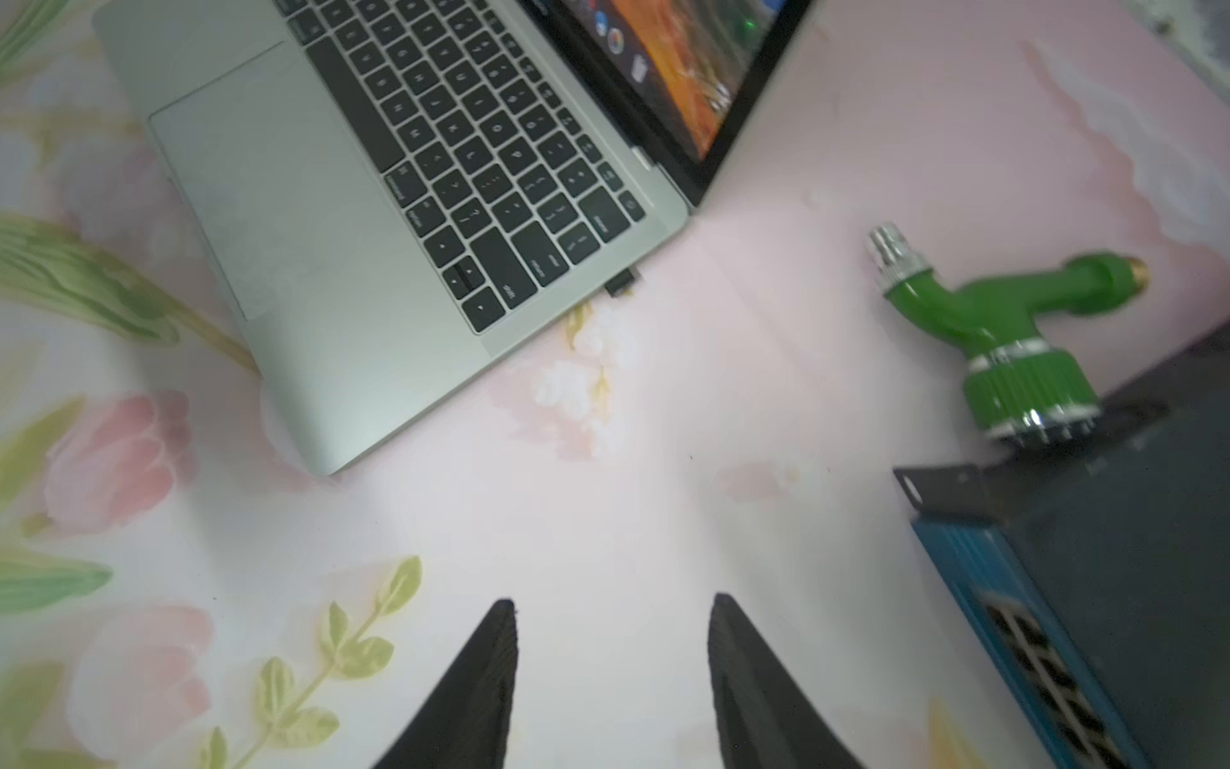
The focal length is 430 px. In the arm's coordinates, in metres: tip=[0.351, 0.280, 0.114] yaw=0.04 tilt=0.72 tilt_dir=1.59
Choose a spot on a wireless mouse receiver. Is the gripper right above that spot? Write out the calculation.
Wireless mouse receiver: at (623, 280)
Spot straight below the gripper: (606, 557)
Offset right in the picture ≈ 0.007 m
Offset up in the picture ≈ 0.120 m
Picture right, in the arm's axes = (cos(yaw), sin(yaw)) = (cos(0.04), sin(0.04)) = (0.999, 0.040)
Picture up, in the arm's axes = (-sin(yaw), cos(yaw)) = (-0.040, 0.999)
Move = offset right × picture right + offset up × picture up = 0.007 × (0.999, 0.040) + 0.120 × (-0.040, 0.999) = (0.002, 0.120) m
Goal = tip + move = (0.351, 0.280) + (0.002, 0.120) = (0.353, 0.400) m
Distance to move = √(0.002² + 0.120²) = 0.120 m
Lined up (within 0.02 m)? 0.120 ≥ 0.02, so no
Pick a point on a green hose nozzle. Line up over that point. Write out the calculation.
Green hose nozzle: at (997, 318)
Spot straight below the gripper: (606, 557)
Offset right in the picture ≈ 0.165 m
Offset up in the picture ≈ 0.094 m
Picture right, in the arm's axes = (cos(yaw), sin(yaw)) = (cos(0.04), sin(0.04)) = (0.999, 0.040)
Picture up, in the arm's axes = (-sin(yaw), cos(yaw)) = (-0.040, 0.999)
Move = offset right × picture right + offset up × picture up = 0.165 × (0.999, 0.040) + 0.094 × (-0.040, 0.999) = (0.161, 0.101) m
Goal = tip + move = (0.351, 0.280) + (0.161, 0.101) = (0.512, 0.381) m
Distance to move = √(0.161² + 0.101²) = 0.190 m
Lined up to begin with (within 0.02 m)? 0.190 ≥ 0.02, so no
